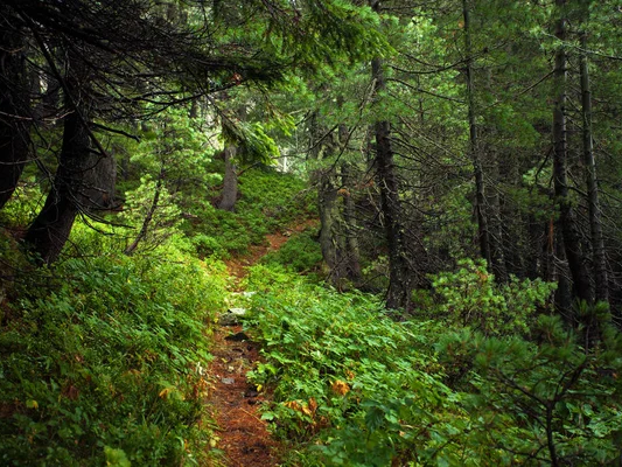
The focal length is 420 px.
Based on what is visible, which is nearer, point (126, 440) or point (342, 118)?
point (126, 440)

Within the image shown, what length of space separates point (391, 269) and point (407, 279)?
0.48 m

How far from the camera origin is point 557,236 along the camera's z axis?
1352 cm

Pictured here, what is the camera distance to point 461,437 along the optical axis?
10.2 feet

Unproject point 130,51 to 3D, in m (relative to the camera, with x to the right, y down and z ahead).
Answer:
(-1.71, -1.71, 3.90)

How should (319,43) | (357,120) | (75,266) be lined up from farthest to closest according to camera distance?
(357,120)
(75,266)
(319,43)

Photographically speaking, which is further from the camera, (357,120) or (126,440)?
(357,120)

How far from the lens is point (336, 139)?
1268cm

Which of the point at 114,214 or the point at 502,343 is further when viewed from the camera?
the point at 114,214

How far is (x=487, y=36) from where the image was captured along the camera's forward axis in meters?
8.34

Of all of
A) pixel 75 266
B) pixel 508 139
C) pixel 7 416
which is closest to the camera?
pixel 7 416

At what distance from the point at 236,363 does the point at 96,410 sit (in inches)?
111

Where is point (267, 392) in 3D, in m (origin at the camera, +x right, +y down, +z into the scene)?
(-0.54, 1.98, 5.16)

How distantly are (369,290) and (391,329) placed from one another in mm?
6875

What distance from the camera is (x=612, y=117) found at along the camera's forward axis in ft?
31.0

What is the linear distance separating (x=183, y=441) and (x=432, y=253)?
9275mm

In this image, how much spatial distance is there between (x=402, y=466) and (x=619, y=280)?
554 inches

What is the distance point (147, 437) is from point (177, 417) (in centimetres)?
68

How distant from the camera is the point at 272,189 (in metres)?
24.0

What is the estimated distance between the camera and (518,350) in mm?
2198

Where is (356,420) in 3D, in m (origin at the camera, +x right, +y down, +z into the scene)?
(0.40, 1.66, 3.69)

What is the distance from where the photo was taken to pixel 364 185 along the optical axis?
29.4 feet

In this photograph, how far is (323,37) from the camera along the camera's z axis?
4222 mm
